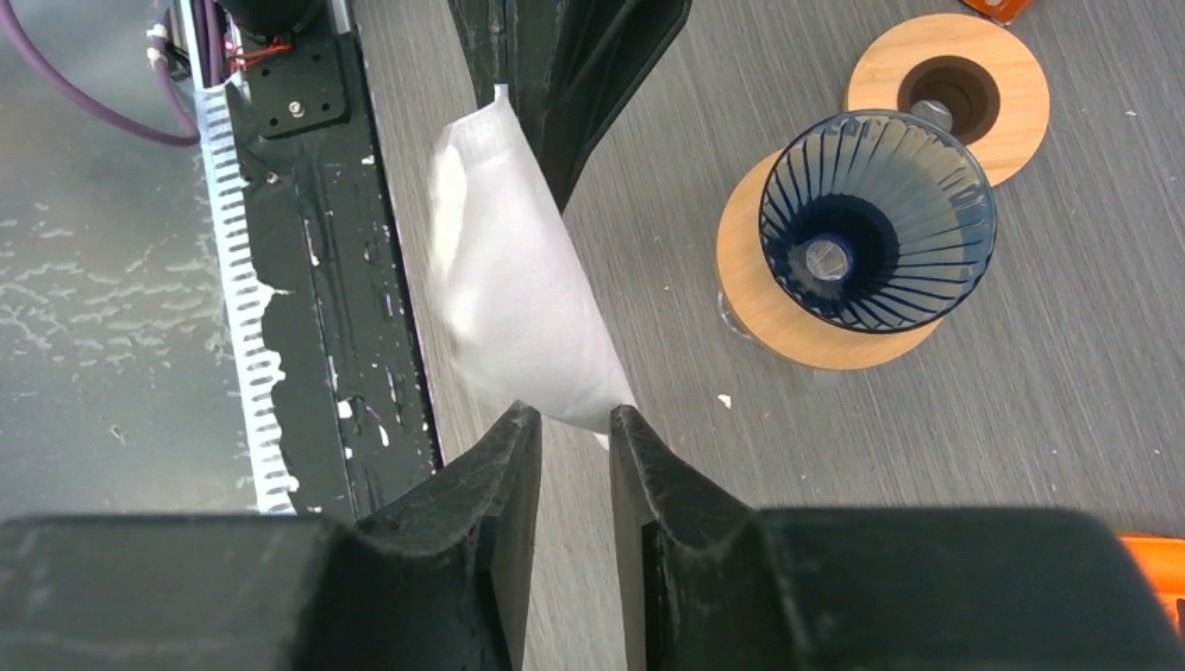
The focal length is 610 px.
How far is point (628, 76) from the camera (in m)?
0.169
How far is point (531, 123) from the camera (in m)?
0.140
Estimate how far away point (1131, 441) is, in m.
0.366
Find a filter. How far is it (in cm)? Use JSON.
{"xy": [878, 206], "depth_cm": 30.0}
